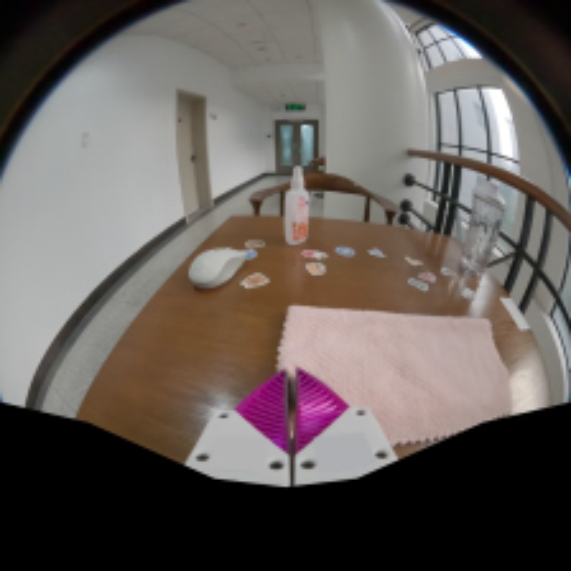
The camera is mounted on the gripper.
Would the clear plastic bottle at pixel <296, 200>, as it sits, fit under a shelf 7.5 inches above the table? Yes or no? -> yes
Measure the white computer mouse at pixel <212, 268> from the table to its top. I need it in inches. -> 1.5 inches
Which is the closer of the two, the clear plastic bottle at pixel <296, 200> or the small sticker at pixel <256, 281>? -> the small sticker
